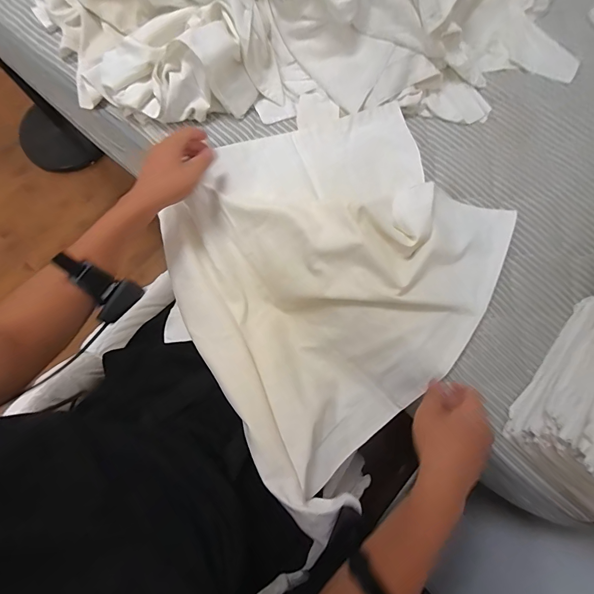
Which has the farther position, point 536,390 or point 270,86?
point 270,86

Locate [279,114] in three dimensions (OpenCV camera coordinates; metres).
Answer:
(-0.032, -0.323, 0.647)

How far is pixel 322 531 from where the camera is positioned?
46.0 centimetres

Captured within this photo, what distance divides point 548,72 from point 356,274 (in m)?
0.57

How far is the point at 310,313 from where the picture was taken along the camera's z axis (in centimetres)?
58.9

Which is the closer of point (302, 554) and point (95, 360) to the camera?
point (302, 554)

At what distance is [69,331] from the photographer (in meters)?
0.47

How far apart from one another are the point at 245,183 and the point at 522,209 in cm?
47.4

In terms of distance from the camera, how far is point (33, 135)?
1394 mm

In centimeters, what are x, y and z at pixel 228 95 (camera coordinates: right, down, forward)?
(-11.5, -33.9, 61.1)

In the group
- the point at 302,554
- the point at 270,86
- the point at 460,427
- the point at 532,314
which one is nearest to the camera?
the point at 460,427

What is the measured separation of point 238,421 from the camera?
1.654ft

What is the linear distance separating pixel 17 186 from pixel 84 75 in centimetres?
105.0

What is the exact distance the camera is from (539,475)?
520mm

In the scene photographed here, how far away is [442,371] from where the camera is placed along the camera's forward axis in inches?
20.55

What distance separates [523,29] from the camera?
28.03 inches

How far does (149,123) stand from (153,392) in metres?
0.46

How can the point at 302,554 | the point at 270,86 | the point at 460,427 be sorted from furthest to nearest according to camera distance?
the point at 270,86 > the point at 302,554 > the point at 460,427

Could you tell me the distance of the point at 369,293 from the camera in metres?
0.53

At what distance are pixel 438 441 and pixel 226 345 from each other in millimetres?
311

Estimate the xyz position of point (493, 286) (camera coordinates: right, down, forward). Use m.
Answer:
(0.302, -0.016, 0.560)

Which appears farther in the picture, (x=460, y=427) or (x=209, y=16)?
(x=209, y=16)

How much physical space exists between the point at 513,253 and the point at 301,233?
1.171ft
